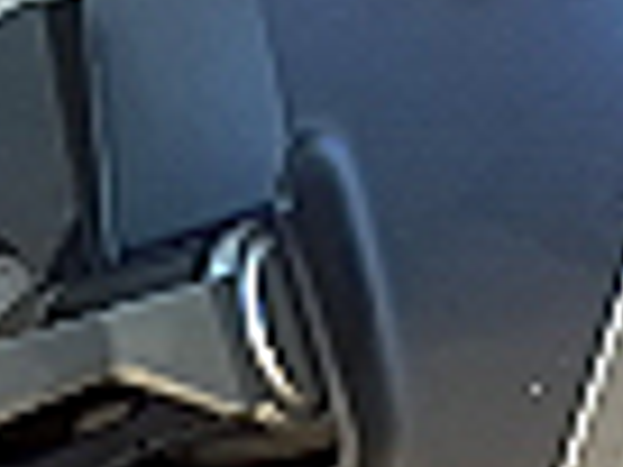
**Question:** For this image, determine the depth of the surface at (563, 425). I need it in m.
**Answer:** approximately 0.457 metres

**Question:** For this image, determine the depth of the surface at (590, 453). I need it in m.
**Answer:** approximately 0.480 metres

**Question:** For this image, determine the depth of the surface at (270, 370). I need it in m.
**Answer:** approximately 0.466 metres

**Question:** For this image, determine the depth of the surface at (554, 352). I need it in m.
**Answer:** approximately 0.460 metres

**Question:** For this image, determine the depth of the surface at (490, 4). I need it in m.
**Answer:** approximately 0.481 metres

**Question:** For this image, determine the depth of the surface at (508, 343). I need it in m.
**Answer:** approximately 0.472 metres

